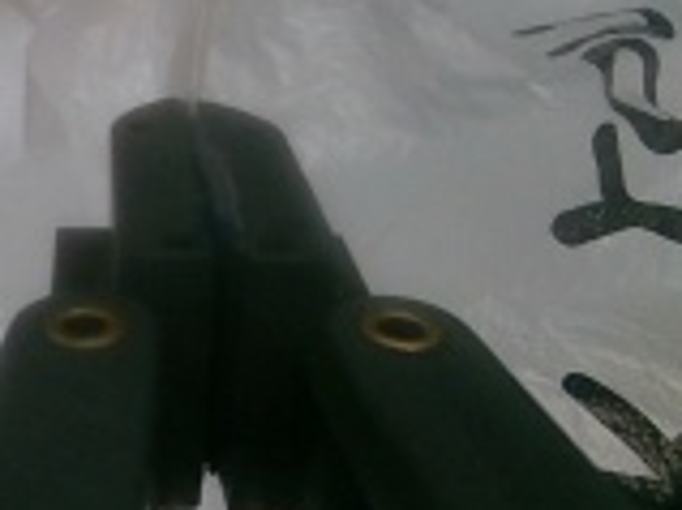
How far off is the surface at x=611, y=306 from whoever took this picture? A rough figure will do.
0.22 m
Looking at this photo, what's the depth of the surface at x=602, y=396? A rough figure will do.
0.21 m
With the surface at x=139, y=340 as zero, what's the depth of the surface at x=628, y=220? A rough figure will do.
0.17 m
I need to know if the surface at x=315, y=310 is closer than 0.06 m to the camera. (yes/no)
No
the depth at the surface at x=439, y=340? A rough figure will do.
0.08 m
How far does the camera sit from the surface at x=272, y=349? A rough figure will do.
0.08 m
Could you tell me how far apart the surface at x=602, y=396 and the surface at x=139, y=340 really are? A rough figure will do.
0.15 m
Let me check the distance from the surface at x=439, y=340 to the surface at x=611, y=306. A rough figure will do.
0.15 m
